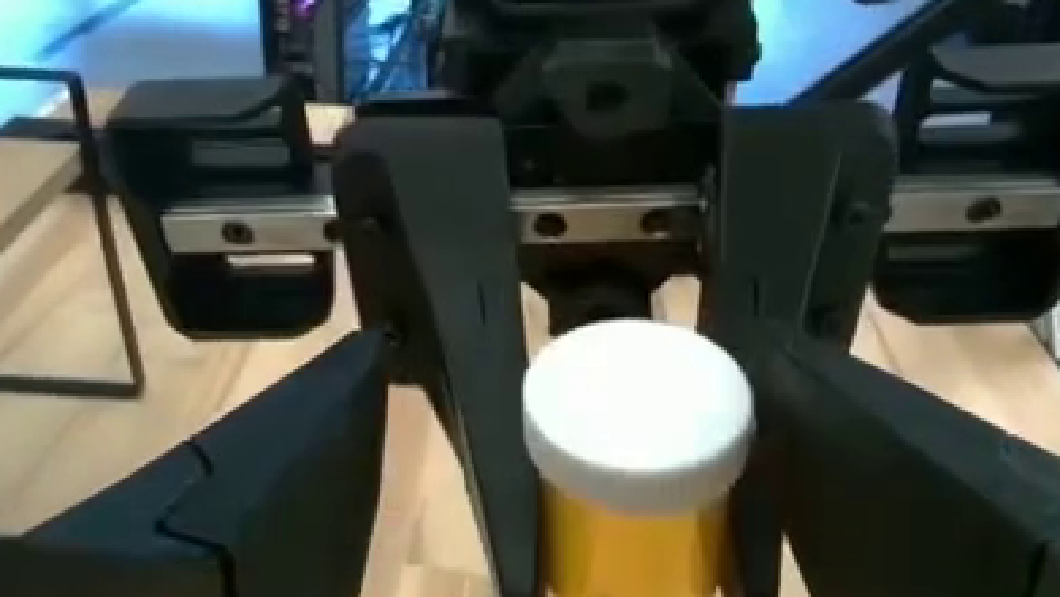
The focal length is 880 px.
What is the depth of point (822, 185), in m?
0.138
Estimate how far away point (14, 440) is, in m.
0.436
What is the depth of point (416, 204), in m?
0.141
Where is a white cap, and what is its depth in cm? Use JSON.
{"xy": [635, 386], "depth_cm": 9.6}
